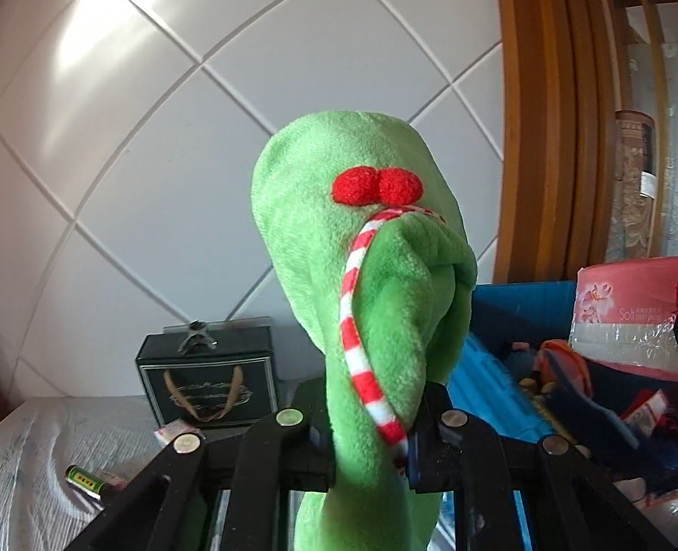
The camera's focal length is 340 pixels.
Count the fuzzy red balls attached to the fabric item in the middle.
There are two fuzzy red balls.
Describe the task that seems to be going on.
The gripper seems to be holding up a soft plush item, perhaps to move it or put it away.
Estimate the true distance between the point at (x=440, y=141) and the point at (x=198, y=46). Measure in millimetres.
606
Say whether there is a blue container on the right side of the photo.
Yes, there is.
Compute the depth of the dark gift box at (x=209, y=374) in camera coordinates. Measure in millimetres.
577
